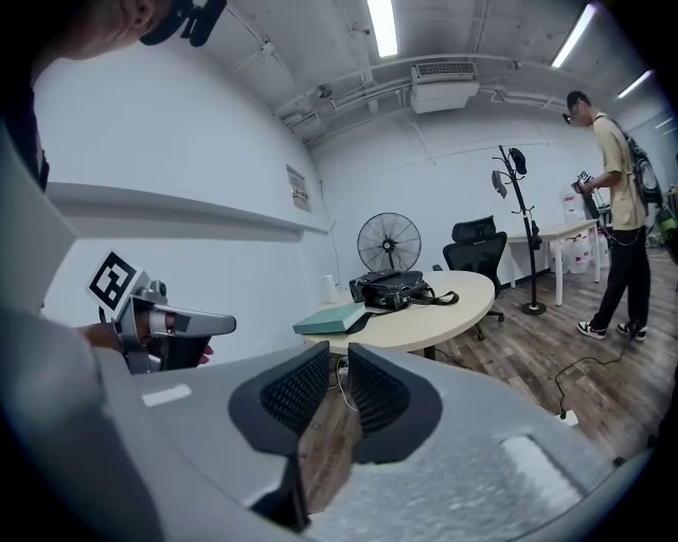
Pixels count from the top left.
the bag seen at (392, 289) → point (382, 230) length - 146 centimeters
est. distance point (217, 265) to point (332, 194) - 197 centimeters
dist point (405, 124) to point (464, 305) - 285 centimeters
range delta point (405, 124) minus point (244, 156) - 88 centimeters
the bag seen at (392, 289) camera range - 57 centimeters
